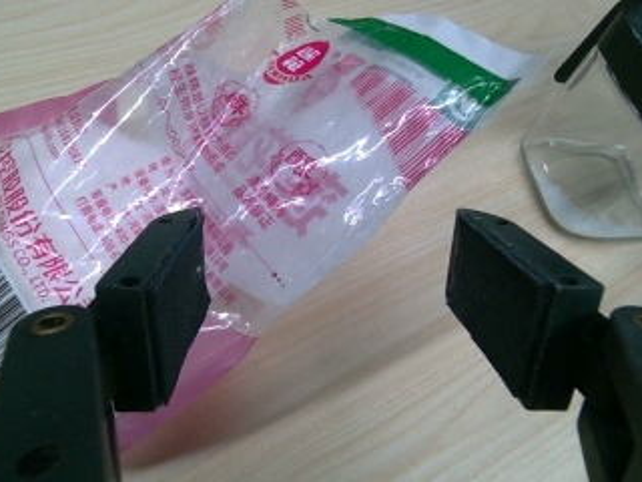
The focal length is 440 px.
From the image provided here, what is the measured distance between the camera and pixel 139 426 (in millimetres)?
129

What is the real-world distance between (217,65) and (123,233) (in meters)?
0.07

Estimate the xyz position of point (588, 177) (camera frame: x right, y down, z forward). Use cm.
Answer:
(14.6, -3.4, 24.3)

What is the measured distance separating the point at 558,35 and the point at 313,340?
310 millimetres

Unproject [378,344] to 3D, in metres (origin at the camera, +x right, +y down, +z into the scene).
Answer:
(0.023, 0.042, 0.180)

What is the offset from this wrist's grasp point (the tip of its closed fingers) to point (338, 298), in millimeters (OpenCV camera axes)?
(3, 17, 74)

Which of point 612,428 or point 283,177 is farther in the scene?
point 283,177

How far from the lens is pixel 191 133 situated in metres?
0.16

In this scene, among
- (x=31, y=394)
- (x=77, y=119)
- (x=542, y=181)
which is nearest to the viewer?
(x=31, y=394)

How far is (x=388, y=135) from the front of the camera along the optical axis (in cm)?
14.4

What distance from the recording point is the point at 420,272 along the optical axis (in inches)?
7.97

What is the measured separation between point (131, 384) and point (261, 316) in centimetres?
6.2

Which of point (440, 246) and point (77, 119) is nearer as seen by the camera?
point (77, 119)

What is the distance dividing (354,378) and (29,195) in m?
0.13

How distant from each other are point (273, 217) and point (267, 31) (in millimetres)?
82

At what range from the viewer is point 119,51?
0.24m

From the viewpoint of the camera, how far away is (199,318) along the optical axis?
98 millimetres

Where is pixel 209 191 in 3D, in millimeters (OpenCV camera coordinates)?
(-39, -17, 152)

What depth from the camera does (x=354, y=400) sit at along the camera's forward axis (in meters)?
0.17

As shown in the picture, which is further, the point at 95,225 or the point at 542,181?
the point at 542,181

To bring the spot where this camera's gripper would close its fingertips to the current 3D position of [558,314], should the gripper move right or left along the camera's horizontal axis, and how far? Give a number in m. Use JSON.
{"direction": "right", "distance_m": 0.036}

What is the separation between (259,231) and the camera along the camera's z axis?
0.466 ft

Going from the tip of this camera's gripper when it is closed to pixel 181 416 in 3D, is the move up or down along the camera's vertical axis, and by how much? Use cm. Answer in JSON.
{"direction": "down", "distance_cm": 5.5}

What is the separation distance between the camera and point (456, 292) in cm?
10.5

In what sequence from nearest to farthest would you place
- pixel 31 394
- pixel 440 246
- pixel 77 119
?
pixel 31 394 → pixel 77 119 → pixel 440 246

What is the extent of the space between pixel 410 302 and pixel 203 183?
0.10 m

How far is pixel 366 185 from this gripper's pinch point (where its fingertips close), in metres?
0.04
